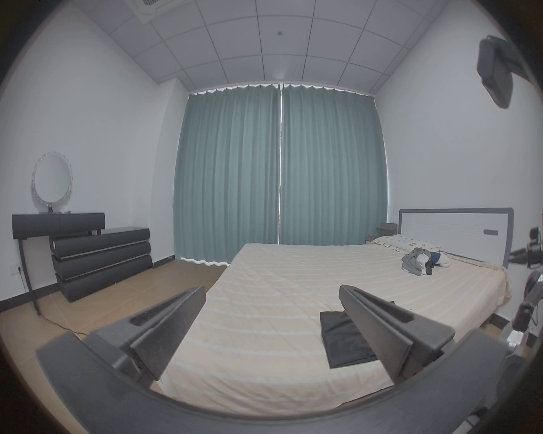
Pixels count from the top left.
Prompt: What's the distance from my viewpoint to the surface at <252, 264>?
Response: Roughly 996mm

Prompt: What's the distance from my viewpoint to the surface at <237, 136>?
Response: Roughly 1987mm

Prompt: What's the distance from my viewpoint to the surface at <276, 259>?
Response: Roughly 1125mm

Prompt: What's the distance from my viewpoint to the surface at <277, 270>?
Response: Roughly 897mm

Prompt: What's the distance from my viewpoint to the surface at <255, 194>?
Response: Roughly 2009mm

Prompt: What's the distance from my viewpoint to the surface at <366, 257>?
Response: Roughly 1121mm

